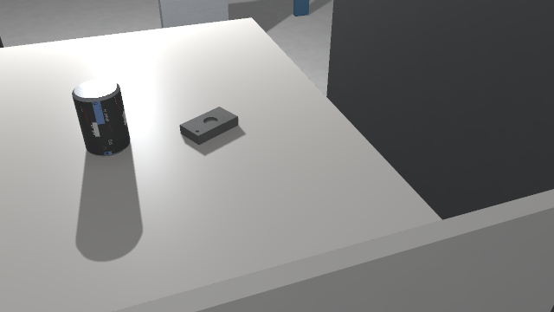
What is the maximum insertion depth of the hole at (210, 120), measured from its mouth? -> 0.004 m
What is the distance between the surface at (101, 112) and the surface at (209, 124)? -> 0.188 m
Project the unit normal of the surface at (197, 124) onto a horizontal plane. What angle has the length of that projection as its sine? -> 0 deg
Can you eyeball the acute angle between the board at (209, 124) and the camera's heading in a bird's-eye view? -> 44 deg
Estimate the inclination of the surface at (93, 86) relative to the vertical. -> 90 deg
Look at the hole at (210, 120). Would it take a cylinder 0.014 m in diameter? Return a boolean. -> true
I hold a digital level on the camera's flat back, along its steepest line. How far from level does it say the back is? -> 55 deg
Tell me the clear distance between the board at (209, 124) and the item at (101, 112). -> 0.087 m
